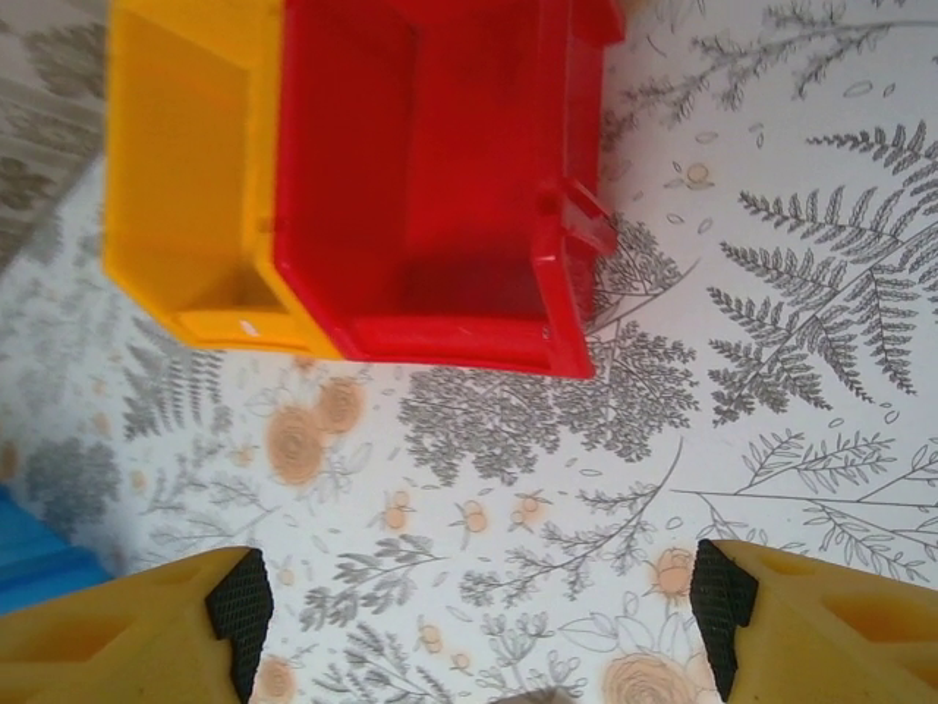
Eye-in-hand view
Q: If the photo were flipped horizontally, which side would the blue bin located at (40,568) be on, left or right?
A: right
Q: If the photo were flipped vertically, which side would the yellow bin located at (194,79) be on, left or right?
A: left
